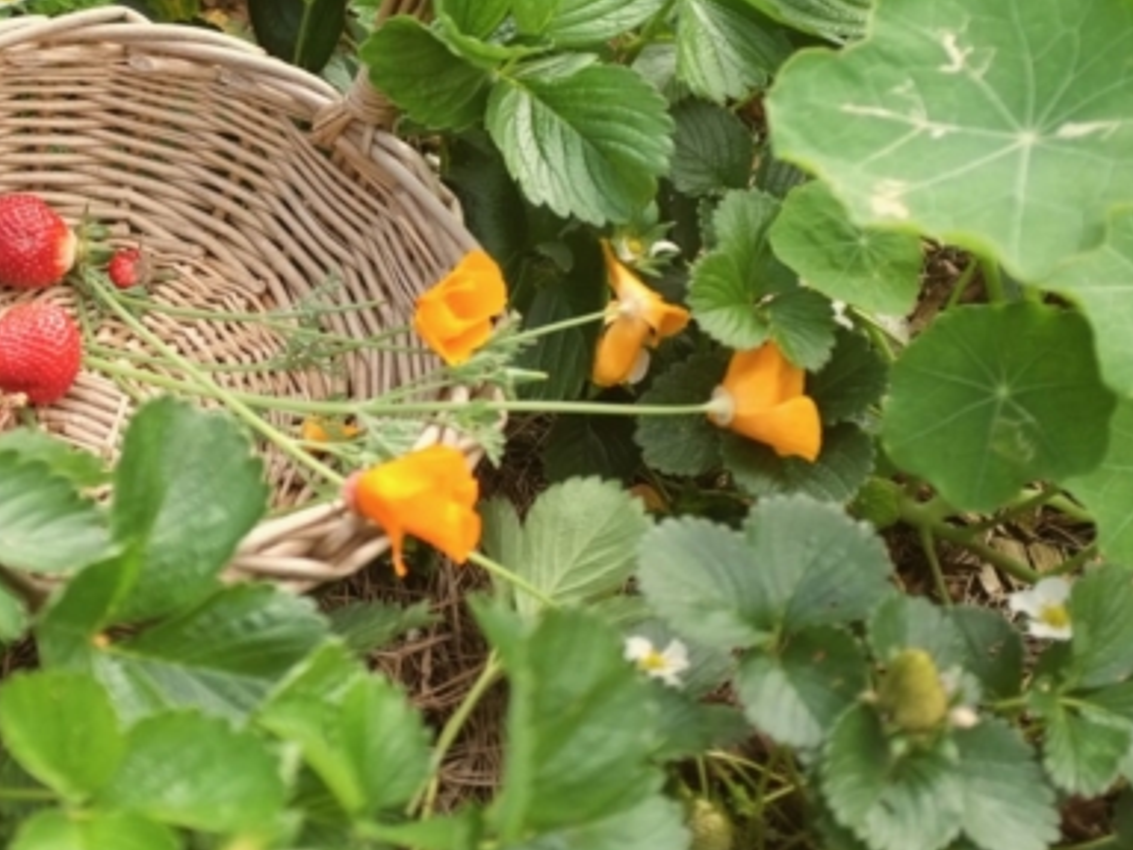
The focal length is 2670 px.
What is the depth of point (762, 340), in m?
0.97
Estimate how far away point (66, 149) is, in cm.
111.9
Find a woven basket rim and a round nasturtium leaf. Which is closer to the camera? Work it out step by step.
Woven basket rim: at (305, 90), depth ≈ 105.6 cm
Round nasturtium leaf: at (1007, 104), depth ≈ 90.2 cm
Compare the depths: 90.2 < 105.6
Answer: round nasturtium leaf
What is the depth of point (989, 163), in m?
0.89
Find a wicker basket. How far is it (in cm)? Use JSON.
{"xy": [140, 137], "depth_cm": 111.4}
